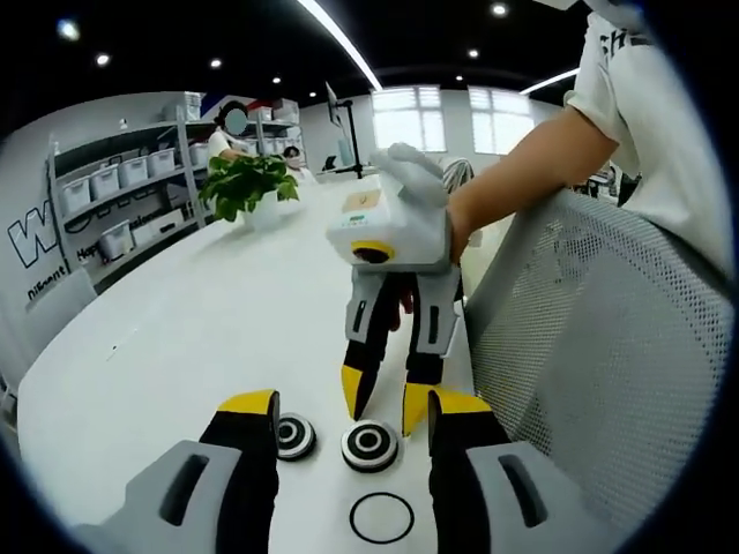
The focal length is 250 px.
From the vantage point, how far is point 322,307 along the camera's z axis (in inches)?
13.60

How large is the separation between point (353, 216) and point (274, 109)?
4879 mm

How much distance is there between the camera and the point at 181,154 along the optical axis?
163.8cm

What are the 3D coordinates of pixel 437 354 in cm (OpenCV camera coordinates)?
(5.1, 5.1, 16.0)

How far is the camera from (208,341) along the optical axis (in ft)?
0.967

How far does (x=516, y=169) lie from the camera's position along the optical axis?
0.646 feet

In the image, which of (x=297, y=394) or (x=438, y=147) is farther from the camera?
(x=438, y=147)

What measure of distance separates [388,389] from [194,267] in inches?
25.04

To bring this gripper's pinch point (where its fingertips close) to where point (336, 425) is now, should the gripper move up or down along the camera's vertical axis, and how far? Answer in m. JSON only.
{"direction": "down", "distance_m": 0.066}

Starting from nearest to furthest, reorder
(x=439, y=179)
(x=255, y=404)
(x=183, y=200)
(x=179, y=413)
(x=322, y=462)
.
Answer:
(x=255, y=404) < (x=439, y=179) < (x=322, y=462) < (x=179, y=413) < (x=183, y=200)

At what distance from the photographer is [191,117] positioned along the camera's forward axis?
5.508 feet

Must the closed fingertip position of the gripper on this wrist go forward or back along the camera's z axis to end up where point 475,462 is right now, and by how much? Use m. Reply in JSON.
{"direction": "back", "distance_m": 0.066}

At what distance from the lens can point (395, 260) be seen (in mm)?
155

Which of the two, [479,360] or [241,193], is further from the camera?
[241,193]

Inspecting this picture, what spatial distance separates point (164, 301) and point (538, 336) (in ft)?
2.158

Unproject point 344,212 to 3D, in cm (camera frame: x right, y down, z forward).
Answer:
(-1.2, -4.1, 14.2)

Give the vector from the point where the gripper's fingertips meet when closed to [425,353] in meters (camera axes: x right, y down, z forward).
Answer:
(0.039, -0.008, 0.047)

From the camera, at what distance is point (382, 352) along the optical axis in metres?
0.206

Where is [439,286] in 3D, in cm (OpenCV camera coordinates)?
(5.3, 0.4, 16.7)

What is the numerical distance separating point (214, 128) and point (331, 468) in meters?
3.376

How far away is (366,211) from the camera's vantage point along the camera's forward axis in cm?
13.3

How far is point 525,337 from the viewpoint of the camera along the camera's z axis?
198 mm

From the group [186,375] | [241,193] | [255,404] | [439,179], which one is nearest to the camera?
[255,404]

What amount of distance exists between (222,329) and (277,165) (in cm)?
62.0

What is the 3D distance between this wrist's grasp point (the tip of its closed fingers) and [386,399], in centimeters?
10.3

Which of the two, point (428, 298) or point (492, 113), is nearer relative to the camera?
point (428, 298)

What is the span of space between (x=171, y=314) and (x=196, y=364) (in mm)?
197
